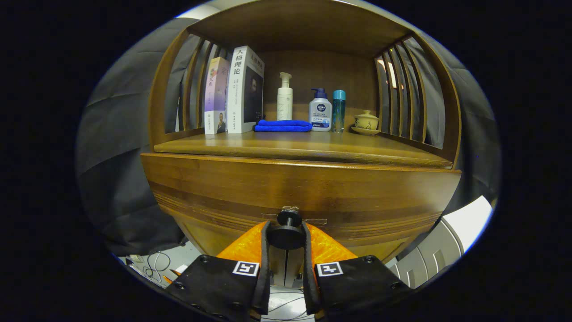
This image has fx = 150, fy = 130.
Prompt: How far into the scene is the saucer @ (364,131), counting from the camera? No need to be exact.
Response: It's 363 millimeters away.

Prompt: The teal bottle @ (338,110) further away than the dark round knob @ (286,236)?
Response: Yes.

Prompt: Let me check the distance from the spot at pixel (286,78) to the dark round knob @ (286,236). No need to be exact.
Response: Approximately 419 millimeters.

